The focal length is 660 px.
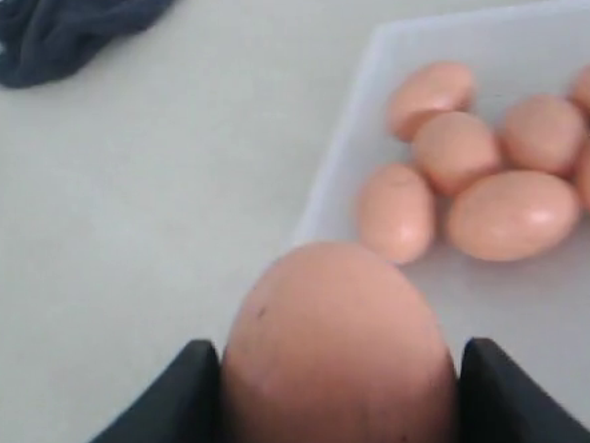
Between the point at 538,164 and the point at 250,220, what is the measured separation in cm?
18.1

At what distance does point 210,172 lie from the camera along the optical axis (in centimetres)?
45.8

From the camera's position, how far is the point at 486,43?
1.417ft

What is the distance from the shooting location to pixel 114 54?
2.007 ft

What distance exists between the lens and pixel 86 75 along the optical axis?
0.603 m

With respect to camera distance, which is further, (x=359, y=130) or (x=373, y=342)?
(x=359, y=130)

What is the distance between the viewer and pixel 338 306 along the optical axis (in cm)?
11.2

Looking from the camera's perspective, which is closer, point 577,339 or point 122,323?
point 577,339

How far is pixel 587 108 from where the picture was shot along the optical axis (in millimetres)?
316

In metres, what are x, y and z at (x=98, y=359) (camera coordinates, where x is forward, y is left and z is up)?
(0.384, 0.111, -0.078)

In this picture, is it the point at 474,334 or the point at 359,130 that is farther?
the point at 359,130

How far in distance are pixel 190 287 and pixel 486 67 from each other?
0.232 m

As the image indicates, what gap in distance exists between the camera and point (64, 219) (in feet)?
1.568

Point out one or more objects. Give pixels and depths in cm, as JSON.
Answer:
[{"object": "dark crumpled cloth", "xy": [80, 6], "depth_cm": 60.7}, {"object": "brown egg", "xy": [339, 400], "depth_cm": 10.2}]

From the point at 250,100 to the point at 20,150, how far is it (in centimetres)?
20.1

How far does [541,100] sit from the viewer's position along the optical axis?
322 millimetres

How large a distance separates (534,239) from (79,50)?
1.535 ft

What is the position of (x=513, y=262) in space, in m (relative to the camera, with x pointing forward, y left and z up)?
(0.324, -0.109, -0.020)
